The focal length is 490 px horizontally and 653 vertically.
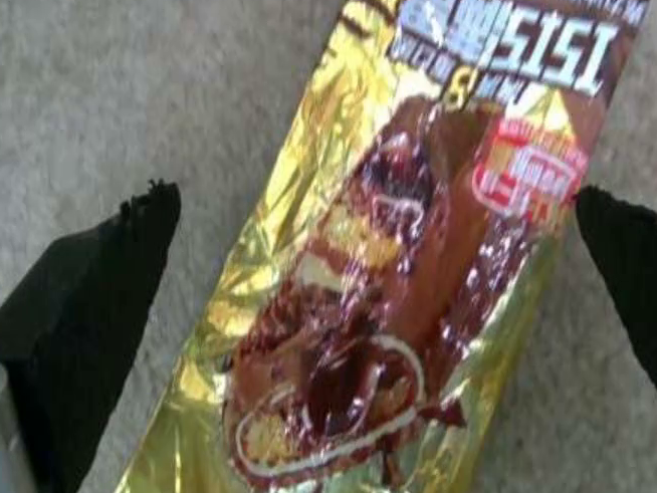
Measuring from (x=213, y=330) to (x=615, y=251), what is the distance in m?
0.096

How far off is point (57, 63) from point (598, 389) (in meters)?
0.175

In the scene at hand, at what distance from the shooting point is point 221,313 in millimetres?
126

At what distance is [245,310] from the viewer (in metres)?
0.126

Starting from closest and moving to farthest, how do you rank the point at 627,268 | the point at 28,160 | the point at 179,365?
the point at 627,268, the point at 179,365, the point at 28,160

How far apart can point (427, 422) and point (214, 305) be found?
2.25 inches

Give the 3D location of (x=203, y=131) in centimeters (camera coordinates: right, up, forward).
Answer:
(-3.8, 2.6, 14.7)

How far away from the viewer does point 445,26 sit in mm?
132

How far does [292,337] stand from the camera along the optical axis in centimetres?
12.4

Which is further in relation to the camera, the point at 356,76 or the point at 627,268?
the point at 356,76

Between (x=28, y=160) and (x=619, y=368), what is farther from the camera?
(x=28, y=160)

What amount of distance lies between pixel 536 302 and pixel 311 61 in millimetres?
81

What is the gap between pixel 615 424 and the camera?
119 millimetres

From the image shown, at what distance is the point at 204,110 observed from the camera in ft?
0.486

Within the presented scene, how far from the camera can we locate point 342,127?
0.131m

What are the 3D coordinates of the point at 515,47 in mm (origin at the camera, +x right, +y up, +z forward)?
(51, 40, 128)

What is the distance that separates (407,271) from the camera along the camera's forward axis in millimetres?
123

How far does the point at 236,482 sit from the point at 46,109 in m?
0.108

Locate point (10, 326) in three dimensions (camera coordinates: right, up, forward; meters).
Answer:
(-0.049, -0.009, 0.076)

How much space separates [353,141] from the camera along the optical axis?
130mm

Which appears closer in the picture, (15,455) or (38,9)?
(15,455)

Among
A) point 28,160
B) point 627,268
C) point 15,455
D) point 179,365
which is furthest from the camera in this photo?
point 28,160

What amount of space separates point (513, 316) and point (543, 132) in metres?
0.037
